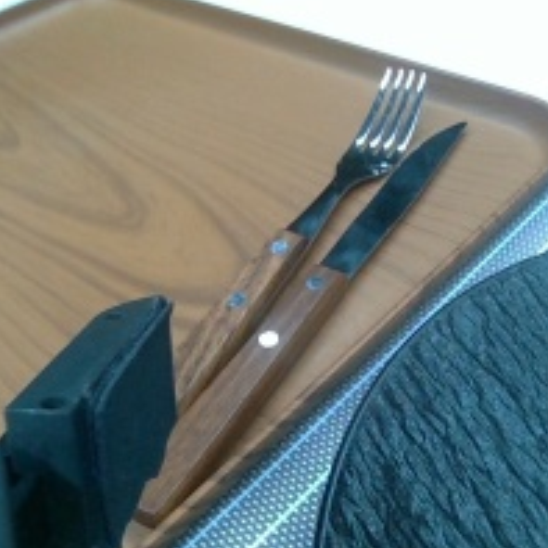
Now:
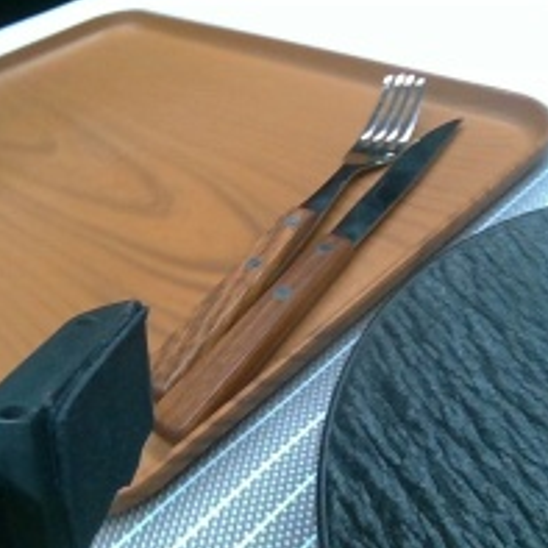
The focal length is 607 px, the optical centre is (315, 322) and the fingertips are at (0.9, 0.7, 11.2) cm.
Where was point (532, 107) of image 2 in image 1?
[544, 110]
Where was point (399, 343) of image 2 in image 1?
[401, 415]
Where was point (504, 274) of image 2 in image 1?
[518, 327]
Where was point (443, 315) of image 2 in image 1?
[450, 379]
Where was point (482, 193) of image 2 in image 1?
[490, 216]
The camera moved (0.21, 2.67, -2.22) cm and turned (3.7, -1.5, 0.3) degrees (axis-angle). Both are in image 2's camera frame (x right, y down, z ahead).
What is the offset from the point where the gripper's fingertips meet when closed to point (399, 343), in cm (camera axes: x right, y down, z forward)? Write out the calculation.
Same point in image 1: (401, 415)
Lens distortion: small
Corrected for the turn = (401, 415) rotated by (-3.7, 1.5, -0.3) degrees = (419, 456)
Disparity in y = 456 − 343 = 113 px
Pixels from centre = 456 − 322 = 134 px
Depth = (focal length × move down − pixels from centre × move ahead) ÷ disparity = (607 × 2.67 − 134 × (-2.22)) ÷ 113 = (1620.69 − (-297.48)) ÷ 113 = 1918.17 ÷ 113 = 17.0 cm
Right of the camera = (x − centre x) × depth ÷ focal length = (399 − 315) × 17.0 ÷ 607 = 2.4 cm
Down from the camera = (y − centre y) × depth ÷ focal length = (343 − 322) × 17.0 ÷ 607 = 0.6 cm
From the fingertips = (right, down, depth) − fingertips = (2.4, 0.6, 17.0) − (0.9, 0.7, 11.2) = (1.5, -0.1, 5.8) cm
Between the fingers? no
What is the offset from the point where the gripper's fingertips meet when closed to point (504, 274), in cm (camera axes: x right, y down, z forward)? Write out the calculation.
Same point in image 1: (518, 327)
Lens distortion: small
Corrected for the turn = (518, 327) rotated by (-3.7, 1.5, -0.3) degrees = (537, 365)
Disparity in y = 365 − 274 = 91 px
Pixels from centre = 365 − 322 = 43 px
Depth = (focal length × move down − pixels from centre × move ahead) ÷ disparity = (607 × 2.67 − 43 × (-2.22)) ÷ 91 = (1620.69 − (-95.46)) ÷ 91 = 1716.15 ÷ 91 = 18.9 cm
Right of the camera = (x − centre x) × depth ÷ focal length = (504 − 315) × 18.9 ÷ 607 = 5.9 cm
Down from the camera = (y − centre y) × depth ÷ focal length = (274 − 322) × 18.9 ÷ 607 = -1.5 cm
From the fingertips = (right, down, depth) − fingertips = (5.9, -1.5, 18.9) − (0.9, 0.7, 11.2) = (5.0, -2.2, 7.7) cm
Between the fingers? no
